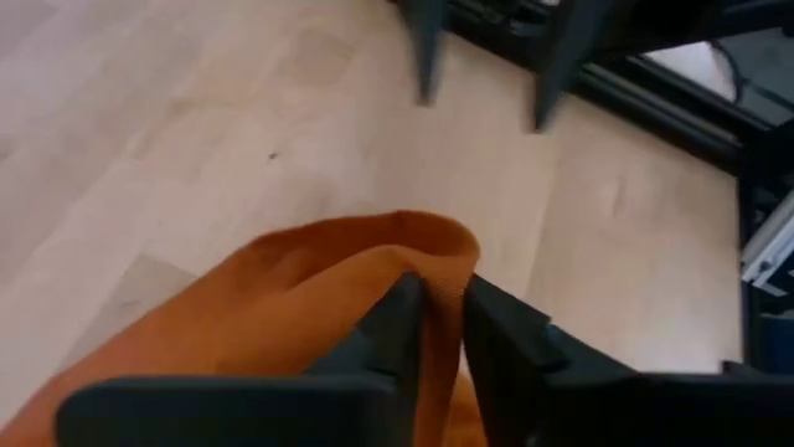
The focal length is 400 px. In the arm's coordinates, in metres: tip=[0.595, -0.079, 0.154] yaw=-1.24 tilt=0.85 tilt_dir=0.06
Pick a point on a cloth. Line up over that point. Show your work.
Cloth: pixel (200, 340)
Where the gripper would land: (437, 297)
Error right in the image ~ -0.078 m
Error up in the image ~ 0.007 m, ignoring height (the point only appears below the landing spot because of the viewpoint)
Image right, in the arm's axes = (cos(yaw), sin(yaw)) = (cos(-1.24), sin(-1.24)) = (0.325, -0.946)
Image up, in the arm's axes = (-sin(yaw), cos(yaw)) = (0.946, 0.325)
Move = error right * image right + error up * image up = -0.078 * (0.325, -0.946) + 0.007 * (0.946, 0.325) = (-0.019, 0.076) m
Goal = tip + move = (0.595, -0.079) + (-0.019, 0.076) = (0.576, -0.003) m
Distance to move = sqrt((-0.019)**2 + 0.076**2) = 0.078 m
Already lined up (within 0.02 m)? 0.078 >= 0.02, so no
